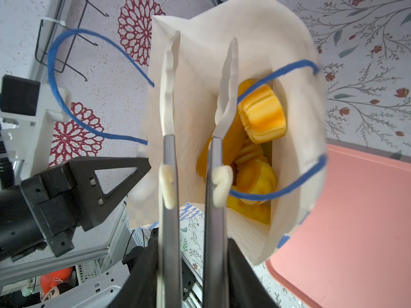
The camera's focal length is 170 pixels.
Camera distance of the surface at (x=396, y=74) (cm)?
31.5 cm

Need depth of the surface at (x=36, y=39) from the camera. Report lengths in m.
0.345 m

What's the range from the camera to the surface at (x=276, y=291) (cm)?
36.2 cm

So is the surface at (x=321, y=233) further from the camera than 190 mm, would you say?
yes

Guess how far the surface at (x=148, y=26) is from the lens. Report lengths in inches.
19.7 in

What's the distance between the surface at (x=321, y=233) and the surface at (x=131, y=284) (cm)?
37.4 cm

